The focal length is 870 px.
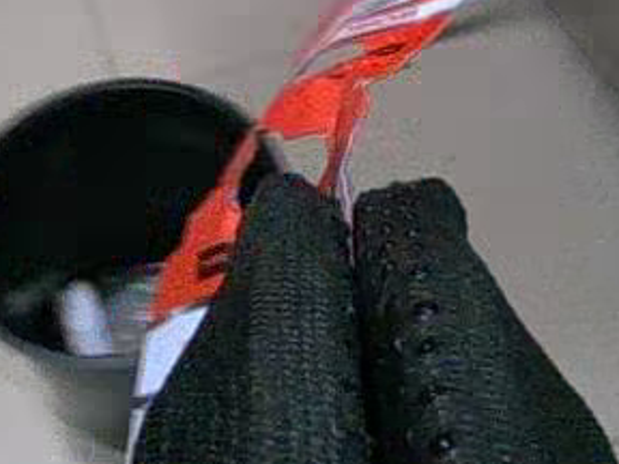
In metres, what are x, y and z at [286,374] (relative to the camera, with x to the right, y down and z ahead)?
(-0.002, 0.010, 0.062)

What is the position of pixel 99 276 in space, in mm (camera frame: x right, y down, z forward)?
(-190, 39, 794)

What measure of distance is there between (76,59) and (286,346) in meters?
0.972

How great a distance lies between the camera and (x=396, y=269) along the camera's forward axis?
0.247 ft

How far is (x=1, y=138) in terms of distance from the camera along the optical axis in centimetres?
61.1

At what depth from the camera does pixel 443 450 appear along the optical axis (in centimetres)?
6.2

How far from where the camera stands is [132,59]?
978 mm

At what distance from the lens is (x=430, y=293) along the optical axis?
7.2 centimetres

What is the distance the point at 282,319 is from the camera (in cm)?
6.5

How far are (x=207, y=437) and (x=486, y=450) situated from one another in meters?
0.019

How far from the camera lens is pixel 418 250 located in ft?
0.255

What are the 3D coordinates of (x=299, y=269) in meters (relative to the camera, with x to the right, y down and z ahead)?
(-0.001, 0.003, 0.071)

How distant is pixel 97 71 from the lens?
96.8cm

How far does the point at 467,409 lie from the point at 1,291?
2.106 ft

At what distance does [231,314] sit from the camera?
66mm
